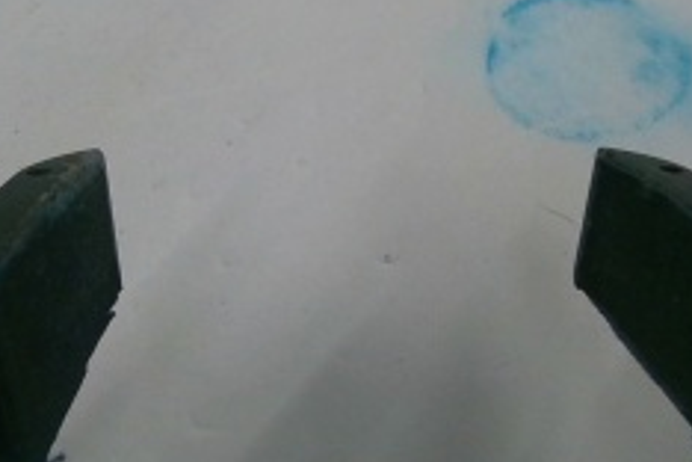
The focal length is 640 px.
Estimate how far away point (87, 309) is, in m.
0.091
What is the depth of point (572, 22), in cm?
15.7
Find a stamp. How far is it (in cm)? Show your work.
Position in the image: (589, 63)
Edge pixels: (493, 30), (682, 100)
Apparent size = sqrt((682 - 493)^2 + (100 - 30)^2) = 202 px
True size: about 4.6 cm
Depth = focal length * true size / apparent size = 640 * 4.6 / 202 = 14.6 cm
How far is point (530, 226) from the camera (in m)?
0.132
